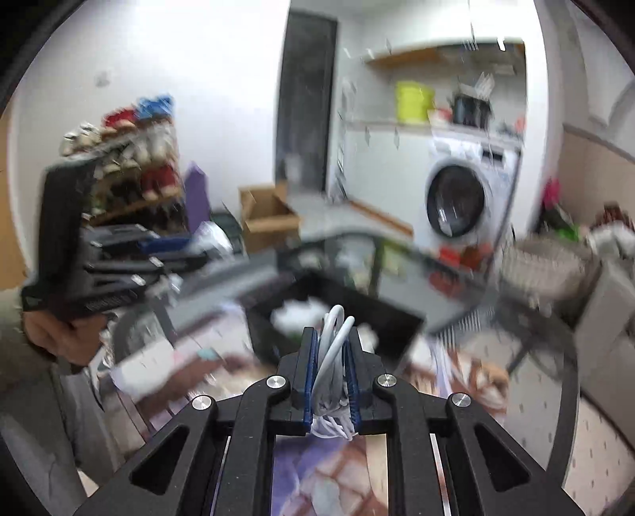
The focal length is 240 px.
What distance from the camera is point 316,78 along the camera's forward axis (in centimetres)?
183.7

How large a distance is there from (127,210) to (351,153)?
2.035 metres

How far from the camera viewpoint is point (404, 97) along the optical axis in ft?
4.684

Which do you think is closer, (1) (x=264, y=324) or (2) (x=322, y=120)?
(1) (x=264, y=324)

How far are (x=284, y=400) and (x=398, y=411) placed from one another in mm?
39

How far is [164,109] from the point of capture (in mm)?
798

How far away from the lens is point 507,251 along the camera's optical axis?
859 millimetres

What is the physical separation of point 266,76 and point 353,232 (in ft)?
4.347

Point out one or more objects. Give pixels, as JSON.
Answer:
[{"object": "white coiled cable", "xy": [331, 353]}]

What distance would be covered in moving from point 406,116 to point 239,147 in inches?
48.64

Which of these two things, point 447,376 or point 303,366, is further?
point 447,376

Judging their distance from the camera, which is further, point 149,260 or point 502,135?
point 502,135

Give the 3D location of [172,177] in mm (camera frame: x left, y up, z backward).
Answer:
(853, 529, -1047)

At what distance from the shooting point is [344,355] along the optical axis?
114 mm

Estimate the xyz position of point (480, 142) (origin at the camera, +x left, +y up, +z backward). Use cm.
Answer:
(-83.3, 73.4, -101.1)

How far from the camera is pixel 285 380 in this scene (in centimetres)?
8.2

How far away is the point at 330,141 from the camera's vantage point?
2205 mm

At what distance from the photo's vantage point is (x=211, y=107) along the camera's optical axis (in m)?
1.103
